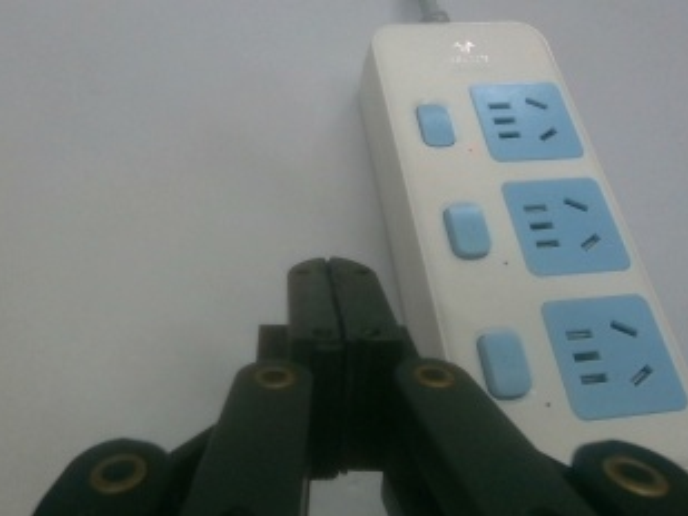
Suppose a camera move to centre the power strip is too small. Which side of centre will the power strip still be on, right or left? right
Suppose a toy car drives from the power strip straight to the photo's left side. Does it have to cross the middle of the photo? yes
